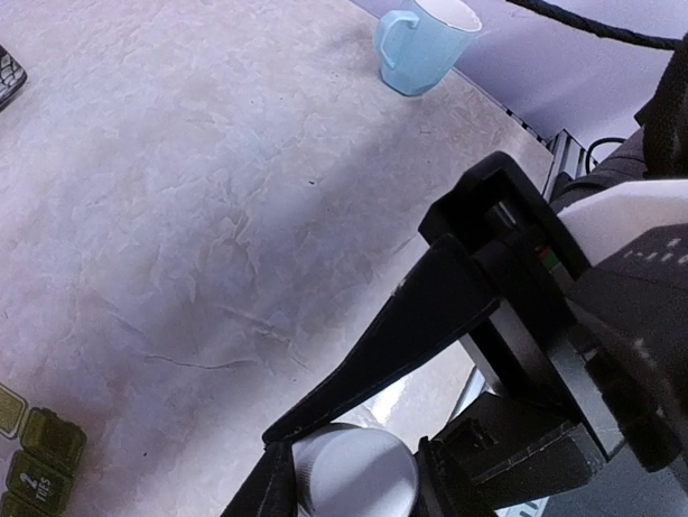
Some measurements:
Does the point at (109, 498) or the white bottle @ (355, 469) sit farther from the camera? The point at (109, 498).
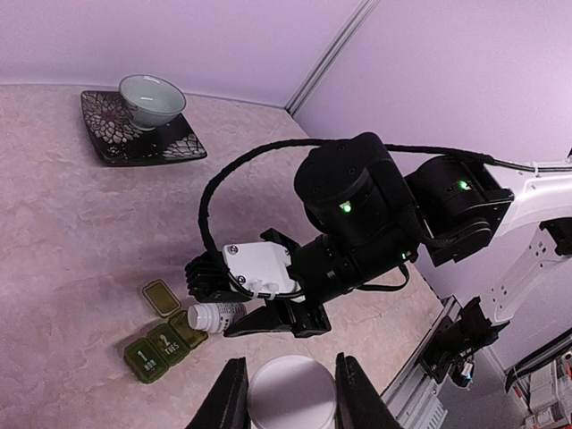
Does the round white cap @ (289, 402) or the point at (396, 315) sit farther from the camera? The point at (396, 315).
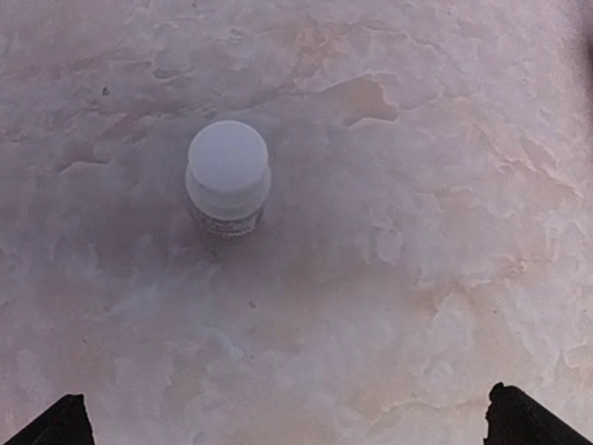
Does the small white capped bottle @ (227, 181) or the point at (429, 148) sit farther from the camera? The point at (429, 148).
